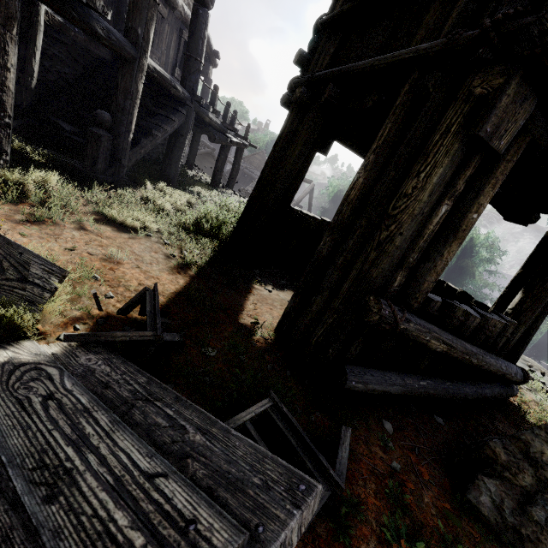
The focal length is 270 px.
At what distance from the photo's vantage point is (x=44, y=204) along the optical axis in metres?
3.27

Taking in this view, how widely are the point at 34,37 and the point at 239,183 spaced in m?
40.6

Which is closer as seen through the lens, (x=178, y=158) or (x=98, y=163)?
(x=98, y=163)

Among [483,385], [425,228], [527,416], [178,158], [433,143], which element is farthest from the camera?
[178,158]

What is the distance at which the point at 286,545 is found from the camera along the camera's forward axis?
832mm

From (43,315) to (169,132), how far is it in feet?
20.4

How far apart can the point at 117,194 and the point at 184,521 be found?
549cm

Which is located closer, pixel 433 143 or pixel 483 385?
pixel 433 143

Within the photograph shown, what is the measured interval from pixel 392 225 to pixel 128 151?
17.9 feet

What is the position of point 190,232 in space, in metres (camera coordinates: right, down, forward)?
(-1.48, -0.74, 4.86)

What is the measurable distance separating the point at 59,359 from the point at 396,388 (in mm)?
2704

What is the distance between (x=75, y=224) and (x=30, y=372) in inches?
105

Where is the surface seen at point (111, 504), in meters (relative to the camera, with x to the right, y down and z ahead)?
(-0.43, 0.61, 0.72)

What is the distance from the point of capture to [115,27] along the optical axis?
676 cm

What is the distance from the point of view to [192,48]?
21.6 feet

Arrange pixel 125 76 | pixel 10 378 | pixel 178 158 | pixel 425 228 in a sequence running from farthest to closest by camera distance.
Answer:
pixel 178 158 → pixel 125 76 → pixel 425 228 → pixel 10 378

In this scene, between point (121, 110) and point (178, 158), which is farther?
point (178, 158)

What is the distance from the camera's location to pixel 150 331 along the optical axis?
1.91m

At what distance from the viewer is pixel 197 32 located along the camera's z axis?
6.50m

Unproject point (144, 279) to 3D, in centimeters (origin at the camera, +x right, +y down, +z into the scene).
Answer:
(-139, 6, 294)

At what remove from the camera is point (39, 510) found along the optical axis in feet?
2.16

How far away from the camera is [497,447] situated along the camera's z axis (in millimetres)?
2244

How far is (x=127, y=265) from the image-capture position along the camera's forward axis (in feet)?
9.98
